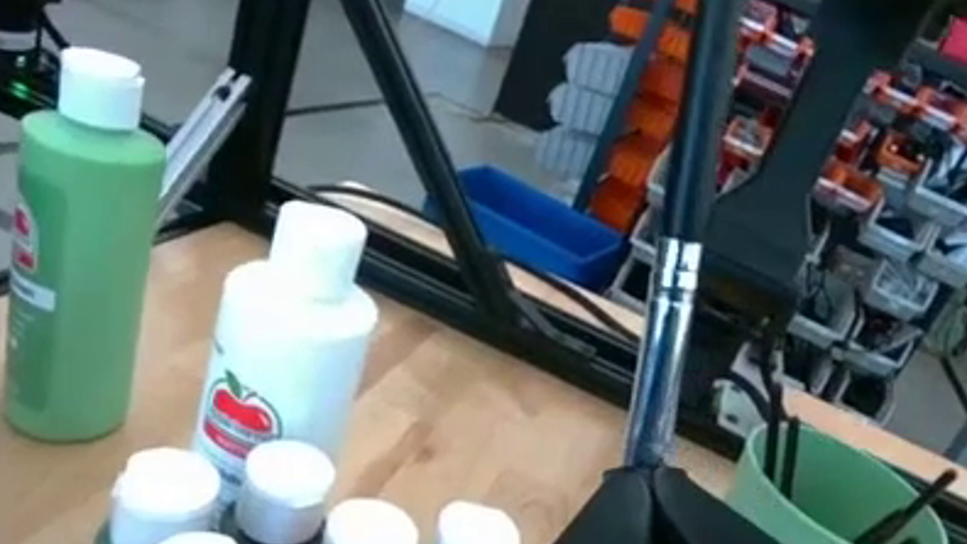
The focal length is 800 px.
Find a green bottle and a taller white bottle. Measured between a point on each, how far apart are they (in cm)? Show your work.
Green bottle: at (89, 165), depth ≈ 29.2 cm
Taller white bottle: at (297, 314), depth ≈ 24.5 cm
Gap across the image ≈ 11.0 cm
Depth gap = 29.2 - 24.5 = 4.7 cm
Straight-line distance = √(gap across the image² + depth gap²) = √(11.0² + 4.7²) = 12.0 cm
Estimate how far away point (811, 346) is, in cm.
216.3
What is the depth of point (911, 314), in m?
1.990
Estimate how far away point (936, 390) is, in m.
3.390
